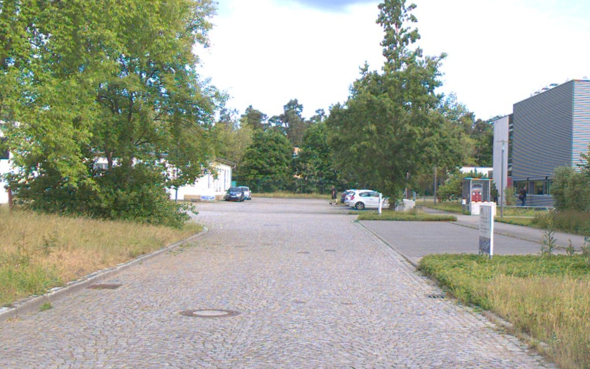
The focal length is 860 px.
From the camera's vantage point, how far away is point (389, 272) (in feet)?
56.6

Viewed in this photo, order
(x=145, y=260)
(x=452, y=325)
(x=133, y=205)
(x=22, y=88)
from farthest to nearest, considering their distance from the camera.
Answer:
(x=133, y=205) > (x=145, y=260) > (x=22, y=88) > (x=452, y=325)

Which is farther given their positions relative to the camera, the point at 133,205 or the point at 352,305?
the point at 133,205

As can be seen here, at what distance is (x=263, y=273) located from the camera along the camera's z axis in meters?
16.4

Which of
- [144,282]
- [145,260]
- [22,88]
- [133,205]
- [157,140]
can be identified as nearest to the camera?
[144,282]

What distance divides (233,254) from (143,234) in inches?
142

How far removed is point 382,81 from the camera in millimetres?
56662

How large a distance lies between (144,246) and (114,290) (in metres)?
7.14

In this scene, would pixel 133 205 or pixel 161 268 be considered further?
pixel 133 205

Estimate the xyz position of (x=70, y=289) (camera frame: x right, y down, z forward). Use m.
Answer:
(-3.34, 1.49, 12.95)

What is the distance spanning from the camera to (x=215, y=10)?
28.3 m

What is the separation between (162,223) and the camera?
26.7m

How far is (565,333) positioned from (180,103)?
19838 millimetres

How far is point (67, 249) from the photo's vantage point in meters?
17.0

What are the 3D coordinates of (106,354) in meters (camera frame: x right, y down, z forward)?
(-1.82, 1.57, 8.38)

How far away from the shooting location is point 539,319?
960 cm

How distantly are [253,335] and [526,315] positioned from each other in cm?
332

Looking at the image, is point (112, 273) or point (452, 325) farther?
point (112, 273)

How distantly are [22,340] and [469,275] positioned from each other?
321 inches

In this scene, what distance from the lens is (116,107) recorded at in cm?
2794

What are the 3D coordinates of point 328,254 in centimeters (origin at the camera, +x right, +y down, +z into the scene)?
(85, 168, 2149)

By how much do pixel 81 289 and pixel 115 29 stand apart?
7.09 m

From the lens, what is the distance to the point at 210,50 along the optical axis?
2822 centimetres
